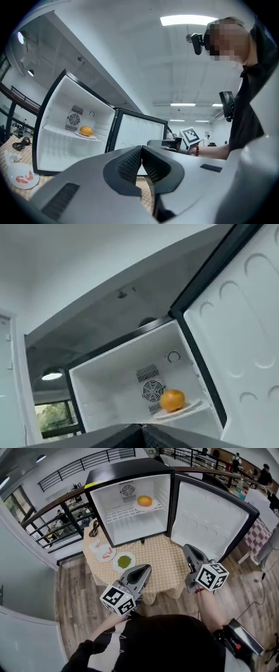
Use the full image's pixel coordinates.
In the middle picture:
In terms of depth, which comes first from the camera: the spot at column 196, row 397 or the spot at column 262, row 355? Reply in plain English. That would be the spot at column 262, row 355.
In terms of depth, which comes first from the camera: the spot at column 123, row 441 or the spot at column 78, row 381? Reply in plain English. That would be the spot at column 123, row 441.
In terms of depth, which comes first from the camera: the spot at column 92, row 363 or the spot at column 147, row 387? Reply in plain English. That would be the spot at column 92, row 363.
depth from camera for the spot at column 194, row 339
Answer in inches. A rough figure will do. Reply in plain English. It's 13 in away.
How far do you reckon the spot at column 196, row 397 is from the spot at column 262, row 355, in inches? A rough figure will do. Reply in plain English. About 15 in.
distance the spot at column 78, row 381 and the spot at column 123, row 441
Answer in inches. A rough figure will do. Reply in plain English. The distance is about 19 in.
